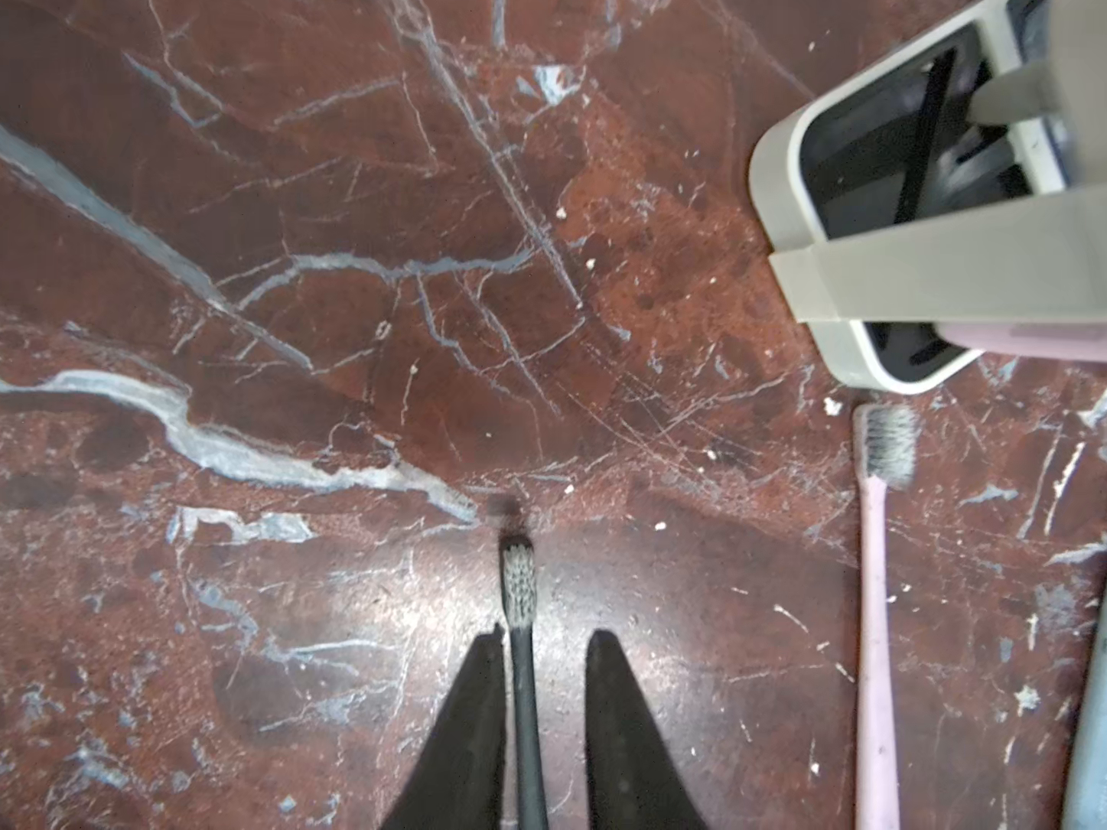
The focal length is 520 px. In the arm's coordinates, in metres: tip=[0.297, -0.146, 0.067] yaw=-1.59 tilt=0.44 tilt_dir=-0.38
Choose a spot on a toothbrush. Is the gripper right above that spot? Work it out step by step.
Toothbrush: at (881, 423)
Spot straight below the gripper: (513, 539)
Gap right in the image ≈ 0.107 m
Gap up in the image ≈ 0.031 m
Image right, in the arm's axes = (cos(yaw), sin(yaw)) = (cos(-1.59), sin(-1.59)) = (-0.019, -1.000)
Image up, in the arm's axes = (-sin(yaw), cos(yaw)) = (1.000, -0.019)
Move = gap right * image right + gap up * image up = 0.107 * (-0.019, -1.000) + 0.031 * (1.000, -0.019) = (0.029, -0.108) m
New position = tip + move = (0.297, -0.146) + (0.029, -0.108) = (0.326, -0.254) m
Distance to move = sqrt(0.029^2 + (-0.108)^2) = 0.112 m
Lined up (within 0.02 m)? 0.112 >= 0.02, so no
